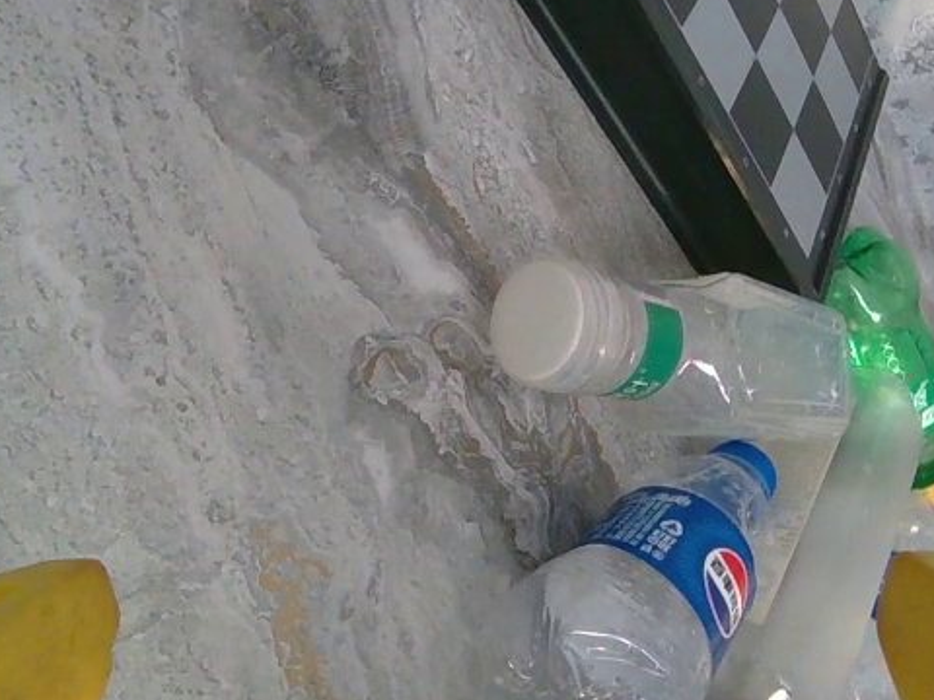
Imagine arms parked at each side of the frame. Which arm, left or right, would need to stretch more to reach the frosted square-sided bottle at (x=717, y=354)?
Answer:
left
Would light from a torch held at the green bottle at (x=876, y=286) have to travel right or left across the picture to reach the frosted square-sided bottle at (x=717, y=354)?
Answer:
left
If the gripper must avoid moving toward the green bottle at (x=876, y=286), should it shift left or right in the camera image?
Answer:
left
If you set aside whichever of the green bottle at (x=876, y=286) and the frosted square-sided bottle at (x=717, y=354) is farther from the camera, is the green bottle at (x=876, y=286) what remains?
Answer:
no
